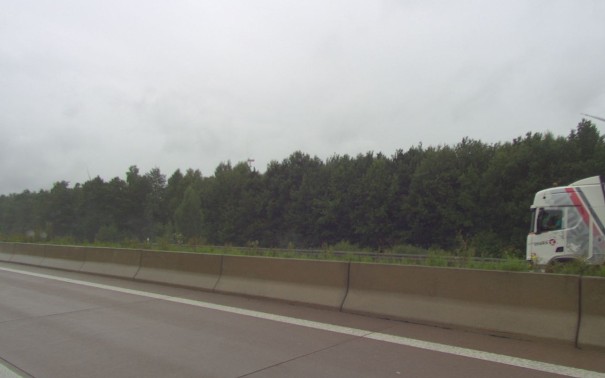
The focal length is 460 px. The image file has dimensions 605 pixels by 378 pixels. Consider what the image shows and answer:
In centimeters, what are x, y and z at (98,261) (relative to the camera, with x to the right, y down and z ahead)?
(-611, 213, 1409)

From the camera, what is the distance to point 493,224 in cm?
5241

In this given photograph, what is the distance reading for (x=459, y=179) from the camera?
56.4 meters

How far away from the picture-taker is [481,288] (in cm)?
614

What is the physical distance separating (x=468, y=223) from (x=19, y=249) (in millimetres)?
47230

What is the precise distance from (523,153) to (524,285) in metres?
52.6

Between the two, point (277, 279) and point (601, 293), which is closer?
point (601, 293)

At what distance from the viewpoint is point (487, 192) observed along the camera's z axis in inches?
2087

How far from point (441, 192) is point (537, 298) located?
2103 inches

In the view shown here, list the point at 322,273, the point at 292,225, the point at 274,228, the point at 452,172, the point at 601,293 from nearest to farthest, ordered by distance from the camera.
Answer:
the point at 601,293, the point at 322,273, the point at 452,172, the point at 292,225, the point at 274,228

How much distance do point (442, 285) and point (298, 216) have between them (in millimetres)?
67050

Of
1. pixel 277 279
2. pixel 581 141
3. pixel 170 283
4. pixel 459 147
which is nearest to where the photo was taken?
pixel 277 279

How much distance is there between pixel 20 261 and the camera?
18.6 meters

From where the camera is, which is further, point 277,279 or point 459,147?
point 459,147

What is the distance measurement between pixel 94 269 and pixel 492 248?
46.5 m

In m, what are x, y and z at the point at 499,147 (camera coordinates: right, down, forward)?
(28.53, -5.75, 66.55)

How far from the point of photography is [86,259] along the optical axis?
583 inches

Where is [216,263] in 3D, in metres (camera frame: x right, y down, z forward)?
(-1.89, 1.60, 10.23)

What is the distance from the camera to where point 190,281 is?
34.6 ft

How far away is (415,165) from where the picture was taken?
222 ft

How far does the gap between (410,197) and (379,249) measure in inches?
2147

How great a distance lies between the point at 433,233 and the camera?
5778cm
